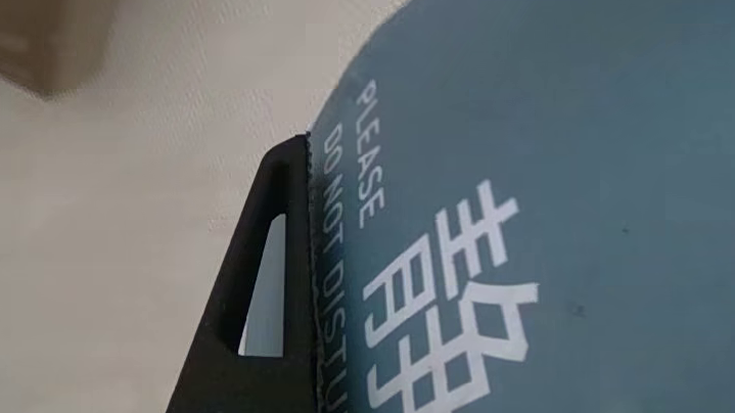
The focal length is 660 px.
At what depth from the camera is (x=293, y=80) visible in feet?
0.590

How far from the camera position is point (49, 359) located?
0.315 metres

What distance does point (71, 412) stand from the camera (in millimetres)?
347

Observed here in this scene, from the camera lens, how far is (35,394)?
1.127ft

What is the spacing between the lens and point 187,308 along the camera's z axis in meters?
0.260

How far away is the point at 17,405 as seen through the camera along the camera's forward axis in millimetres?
359

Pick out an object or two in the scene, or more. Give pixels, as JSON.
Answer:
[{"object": "sign", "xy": [642, 164]}]
